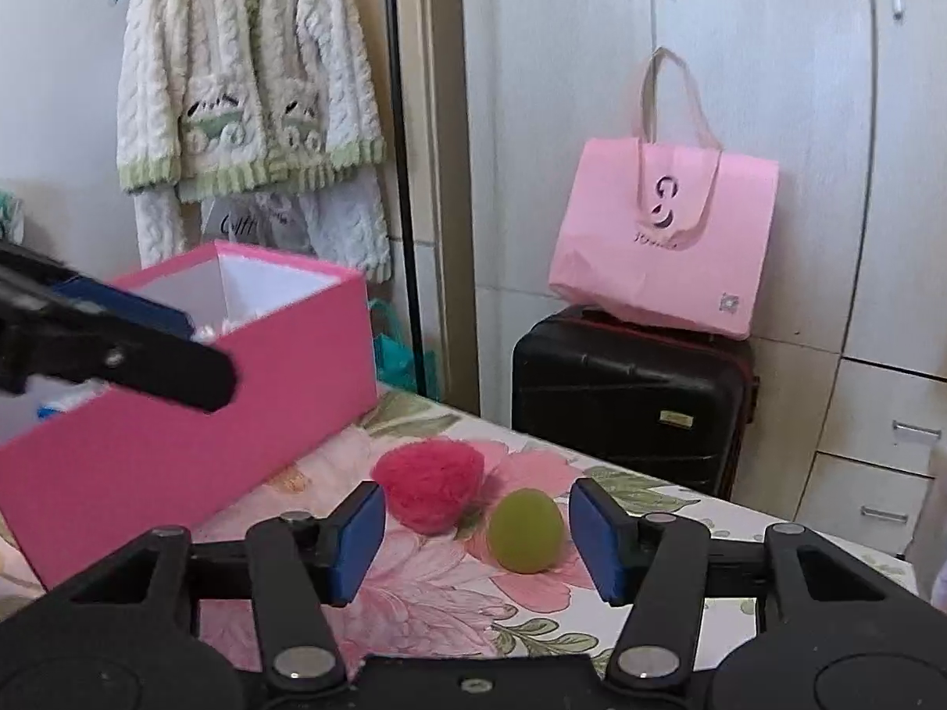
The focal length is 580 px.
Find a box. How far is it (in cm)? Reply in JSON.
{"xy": [81, 480], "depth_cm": 25.0}
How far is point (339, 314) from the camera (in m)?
0.390
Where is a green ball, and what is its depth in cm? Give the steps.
Location: (524, 526)
Endpoints: (511, 493), (540, 572)
Size in pixels = sqrt((540 - 511)**2 + (572 - 493)**2) = 84 px
Real size ~ 4.5 cm
Depth = focal length * real size / size in pixels = 580 * 4.5 / 84 = 31.1 cm
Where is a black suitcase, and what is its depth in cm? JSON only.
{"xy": [645, 400], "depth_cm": 78.5}
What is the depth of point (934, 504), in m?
0.747
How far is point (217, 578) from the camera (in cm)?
8.2
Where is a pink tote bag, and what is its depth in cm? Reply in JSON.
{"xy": [662, 240], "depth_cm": 78.9}
